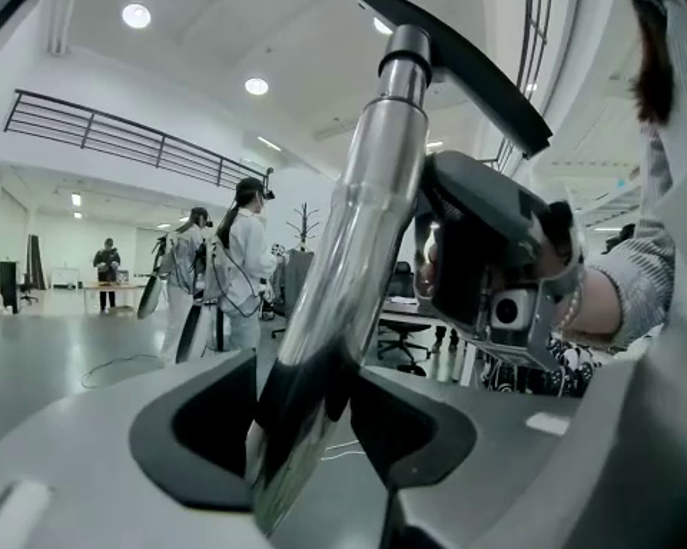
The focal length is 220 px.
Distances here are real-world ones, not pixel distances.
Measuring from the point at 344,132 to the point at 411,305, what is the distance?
686.9cm

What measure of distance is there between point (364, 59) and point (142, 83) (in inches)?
198.44

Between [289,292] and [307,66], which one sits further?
[307,66]

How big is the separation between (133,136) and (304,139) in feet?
17.519

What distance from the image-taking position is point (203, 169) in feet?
13.015

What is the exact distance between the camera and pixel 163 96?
8.914 feet

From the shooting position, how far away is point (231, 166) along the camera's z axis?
4673mm

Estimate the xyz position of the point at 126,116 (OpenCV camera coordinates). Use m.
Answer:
(-4.016, -2.979, 2.144)

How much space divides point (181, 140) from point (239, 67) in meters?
2.300

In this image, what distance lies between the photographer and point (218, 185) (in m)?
4.353

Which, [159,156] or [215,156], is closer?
[159,156]

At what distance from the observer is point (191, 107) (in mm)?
3399

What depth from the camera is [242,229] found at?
127.9 cm

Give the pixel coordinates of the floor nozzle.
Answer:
[454,53]

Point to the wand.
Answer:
(368, 219)

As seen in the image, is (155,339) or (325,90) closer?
(155,339)

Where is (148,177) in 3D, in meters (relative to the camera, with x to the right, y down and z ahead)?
(-3.679, -1.804, 2.817)

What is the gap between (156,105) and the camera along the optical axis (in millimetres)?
2637

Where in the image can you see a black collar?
(420, 63)

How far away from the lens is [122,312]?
9.239 feet
